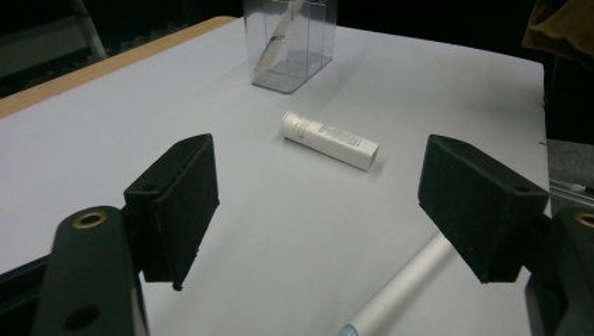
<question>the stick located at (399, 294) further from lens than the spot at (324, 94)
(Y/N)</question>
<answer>N</answer>
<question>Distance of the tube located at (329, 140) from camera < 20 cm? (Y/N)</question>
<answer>N</answer>
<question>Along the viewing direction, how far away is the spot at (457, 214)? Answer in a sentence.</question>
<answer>It's roughly 9.2 cm from the lens.</answer>
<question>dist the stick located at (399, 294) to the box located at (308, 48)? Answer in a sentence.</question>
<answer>That's roughly 28.9 cm.</answer>
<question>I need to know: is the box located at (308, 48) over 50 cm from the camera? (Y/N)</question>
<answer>N</answer>
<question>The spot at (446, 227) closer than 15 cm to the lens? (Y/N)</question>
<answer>Y</answer>
